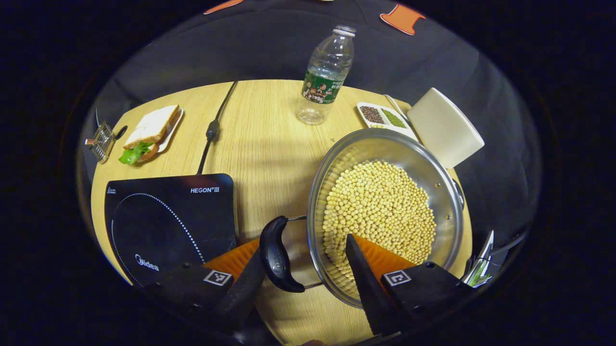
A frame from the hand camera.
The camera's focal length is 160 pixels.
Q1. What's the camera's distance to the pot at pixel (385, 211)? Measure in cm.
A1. 19.1

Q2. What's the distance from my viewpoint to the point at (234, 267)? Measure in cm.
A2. 7.7

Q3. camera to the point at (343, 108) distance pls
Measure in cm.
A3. 32.6

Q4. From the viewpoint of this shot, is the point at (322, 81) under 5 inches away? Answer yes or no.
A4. No.

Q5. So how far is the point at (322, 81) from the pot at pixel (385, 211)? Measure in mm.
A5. 232

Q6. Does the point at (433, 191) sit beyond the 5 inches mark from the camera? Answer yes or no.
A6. Yes.

